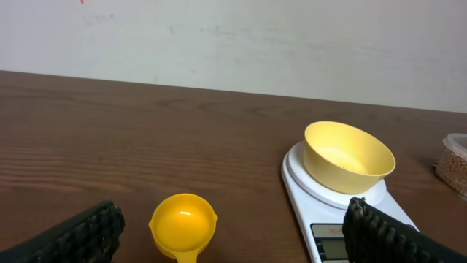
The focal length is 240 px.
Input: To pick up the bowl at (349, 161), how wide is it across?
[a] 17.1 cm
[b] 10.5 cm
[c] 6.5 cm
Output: b
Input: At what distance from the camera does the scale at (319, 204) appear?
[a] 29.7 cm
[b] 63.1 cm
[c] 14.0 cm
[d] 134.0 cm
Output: a
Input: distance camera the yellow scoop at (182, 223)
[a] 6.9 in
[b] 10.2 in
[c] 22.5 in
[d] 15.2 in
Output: b
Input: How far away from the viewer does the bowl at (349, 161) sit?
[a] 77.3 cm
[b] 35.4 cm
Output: b
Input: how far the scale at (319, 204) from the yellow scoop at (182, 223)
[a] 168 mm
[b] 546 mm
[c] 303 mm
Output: a
